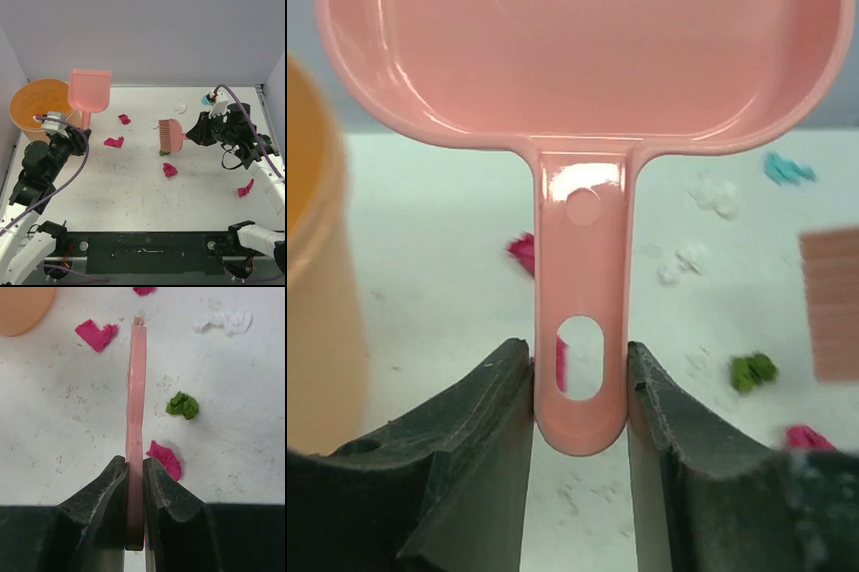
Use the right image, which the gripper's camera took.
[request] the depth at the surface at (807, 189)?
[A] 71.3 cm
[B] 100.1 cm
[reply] A
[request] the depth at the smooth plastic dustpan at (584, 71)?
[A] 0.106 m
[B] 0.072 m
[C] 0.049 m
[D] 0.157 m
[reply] D
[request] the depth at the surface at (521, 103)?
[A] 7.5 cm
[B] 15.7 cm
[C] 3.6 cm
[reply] B
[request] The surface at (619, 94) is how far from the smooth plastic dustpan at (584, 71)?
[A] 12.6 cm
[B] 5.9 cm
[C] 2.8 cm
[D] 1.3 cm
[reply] D
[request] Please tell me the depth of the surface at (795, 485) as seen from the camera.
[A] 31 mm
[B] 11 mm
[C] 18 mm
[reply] A
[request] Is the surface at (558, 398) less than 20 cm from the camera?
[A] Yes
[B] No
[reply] A
